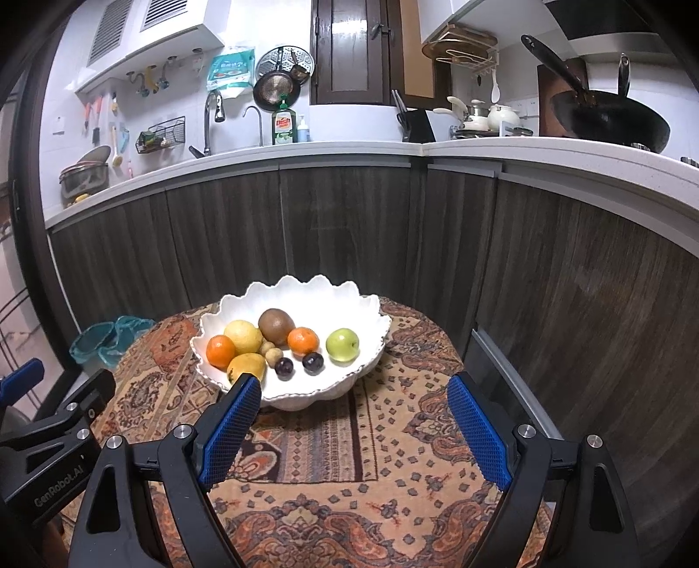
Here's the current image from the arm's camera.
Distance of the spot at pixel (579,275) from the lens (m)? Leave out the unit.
0.263
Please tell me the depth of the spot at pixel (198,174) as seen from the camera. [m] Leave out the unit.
0.679
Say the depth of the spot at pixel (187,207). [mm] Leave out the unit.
724
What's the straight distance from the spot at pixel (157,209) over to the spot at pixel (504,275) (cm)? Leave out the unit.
101.9
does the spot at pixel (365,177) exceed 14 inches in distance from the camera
yes
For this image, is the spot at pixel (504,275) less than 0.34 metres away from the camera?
no
